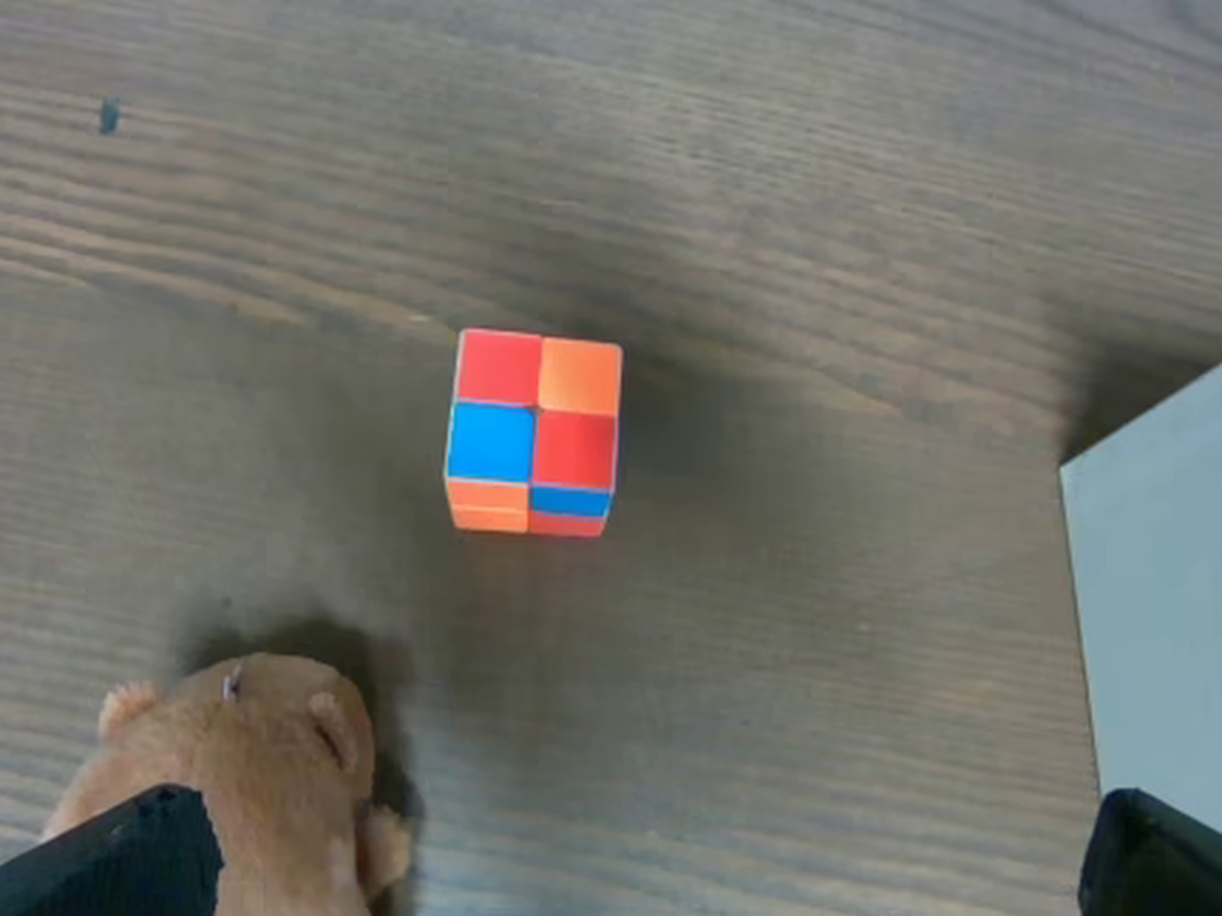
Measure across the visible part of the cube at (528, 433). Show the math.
Actual span ≈ 4.9 cm
Endpoints: (448, 427), (615, 441)
Apparent span = √((615 − 448)² + (441 − 427)²) = 168 px
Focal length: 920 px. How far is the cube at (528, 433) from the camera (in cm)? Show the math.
Depth = focal length × actual span ÷ apparent span = 920 × 4.9 ÷ 168 = 26.8 cm
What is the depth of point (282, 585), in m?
0.299
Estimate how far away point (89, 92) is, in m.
0.347
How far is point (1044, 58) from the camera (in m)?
0.416
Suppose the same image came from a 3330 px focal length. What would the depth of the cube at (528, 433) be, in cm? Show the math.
Depth = focal length × actual span ÷ apparent span = 3330 × 4.9 ÷ 168 = 97.1 cm
